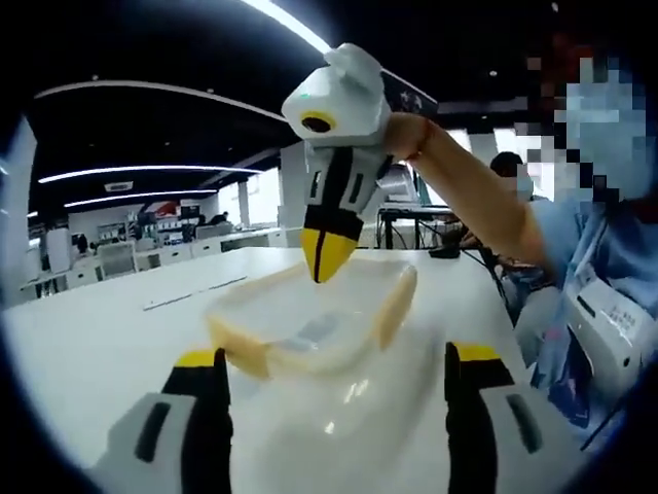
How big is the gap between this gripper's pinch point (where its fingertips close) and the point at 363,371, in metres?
0.08

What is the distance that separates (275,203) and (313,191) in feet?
17.36

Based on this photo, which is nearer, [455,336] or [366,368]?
[366,368]

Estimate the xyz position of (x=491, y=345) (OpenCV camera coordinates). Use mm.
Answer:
(165, 103, 165)

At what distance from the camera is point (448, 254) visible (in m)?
0.56

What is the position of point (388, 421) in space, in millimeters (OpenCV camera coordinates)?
(38, 121, 110)

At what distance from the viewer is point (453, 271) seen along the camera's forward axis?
433 millimetres

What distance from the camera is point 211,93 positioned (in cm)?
182.8

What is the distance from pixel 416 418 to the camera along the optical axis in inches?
4.24

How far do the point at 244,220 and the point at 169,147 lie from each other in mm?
2861

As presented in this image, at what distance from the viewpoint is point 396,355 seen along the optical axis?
18.9 centimetres

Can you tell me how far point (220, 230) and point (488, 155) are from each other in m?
5.73

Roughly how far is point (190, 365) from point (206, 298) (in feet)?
1.23

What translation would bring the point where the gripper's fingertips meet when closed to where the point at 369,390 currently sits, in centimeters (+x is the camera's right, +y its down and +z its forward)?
(3.1, 6.6, 2.2)

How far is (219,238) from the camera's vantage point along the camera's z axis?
2.65m

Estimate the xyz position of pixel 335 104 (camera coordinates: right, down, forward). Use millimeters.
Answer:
(1, -95, 124)

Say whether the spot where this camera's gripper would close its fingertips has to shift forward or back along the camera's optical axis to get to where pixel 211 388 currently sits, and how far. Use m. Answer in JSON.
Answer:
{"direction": "back", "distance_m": 0.066}

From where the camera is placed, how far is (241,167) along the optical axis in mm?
4945

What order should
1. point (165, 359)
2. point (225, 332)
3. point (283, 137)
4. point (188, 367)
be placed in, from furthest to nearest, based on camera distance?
point (283, 137)
point (165, 359)
point (225, 332)
point (188, 367)

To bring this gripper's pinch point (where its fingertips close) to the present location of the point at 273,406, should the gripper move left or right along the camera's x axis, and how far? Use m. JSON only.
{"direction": "left", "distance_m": 0.044}

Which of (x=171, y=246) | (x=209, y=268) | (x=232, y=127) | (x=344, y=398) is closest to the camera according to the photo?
(x=344, y=398)

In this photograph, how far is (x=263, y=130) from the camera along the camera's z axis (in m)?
3.54

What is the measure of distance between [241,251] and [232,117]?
294.3 centimetres

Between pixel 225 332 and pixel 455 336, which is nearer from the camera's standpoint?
pixel 225 332

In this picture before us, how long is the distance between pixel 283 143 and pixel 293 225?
73.89 inches

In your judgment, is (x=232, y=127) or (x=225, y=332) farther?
(x=232, y=127)

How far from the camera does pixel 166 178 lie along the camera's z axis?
4.29 metres
